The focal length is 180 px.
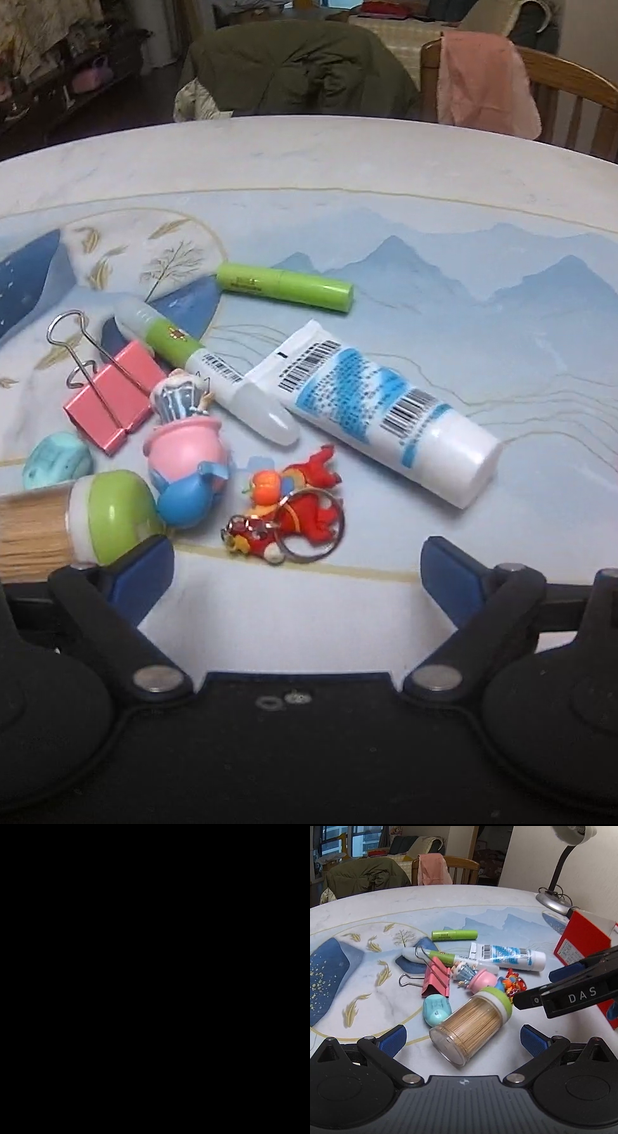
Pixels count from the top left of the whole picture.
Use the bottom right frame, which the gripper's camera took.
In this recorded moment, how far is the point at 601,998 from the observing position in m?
0.096

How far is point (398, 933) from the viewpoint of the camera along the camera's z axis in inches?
11.88

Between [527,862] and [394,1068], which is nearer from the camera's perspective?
[394,1068]

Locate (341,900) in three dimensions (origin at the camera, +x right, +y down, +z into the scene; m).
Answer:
(-0.356, -0.234, 0.389)

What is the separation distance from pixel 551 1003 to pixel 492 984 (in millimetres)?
90

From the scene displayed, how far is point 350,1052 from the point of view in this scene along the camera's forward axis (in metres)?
0.073

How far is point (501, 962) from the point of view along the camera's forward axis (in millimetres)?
267

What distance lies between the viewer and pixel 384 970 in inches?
9.27

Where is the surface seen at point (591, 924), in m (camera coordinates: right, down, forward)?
(0.224, -0.099, 0.243)

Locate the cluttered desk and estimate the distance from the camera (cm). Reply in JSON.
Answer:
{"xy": [347, 904], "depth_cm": 37.1}

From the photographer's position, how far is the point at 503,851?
3.538m

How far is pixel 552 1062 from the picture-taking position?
0.209ft

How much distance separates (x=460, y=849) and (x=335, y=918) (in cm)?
198.1

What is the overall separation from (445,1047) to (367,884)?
116.2 cm

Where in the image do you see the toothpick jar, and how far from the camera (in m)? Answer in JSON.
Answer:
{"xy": [470, 1027], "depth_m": 0.151}

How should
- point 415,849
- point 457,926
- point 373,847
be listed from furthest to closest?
point 373,847, point 415,849, point 457,926

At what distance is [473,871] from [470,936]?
97.4 centimetres

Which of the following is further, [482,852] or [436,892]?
[482,852]

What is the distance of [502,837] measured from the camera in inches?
134.26
